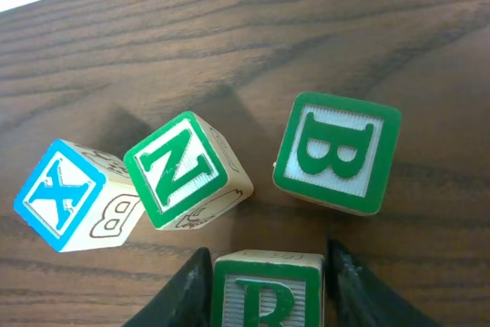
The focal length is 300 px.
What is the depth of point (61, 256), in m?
0.13
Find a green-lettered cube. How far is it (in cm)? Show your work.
Location: (268, 284)
Opposite edges: (213, 288), (323, 288)
Span in pixels = 323 - 213 = 110 px
Actual span: about 2.9 cm
Distance from the camera = focal length * actual span / span in pixels = 300 * 2.9 / 110 = 7.9 cm
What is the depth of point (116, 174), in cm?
10.7
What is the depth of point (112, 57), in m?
0.15
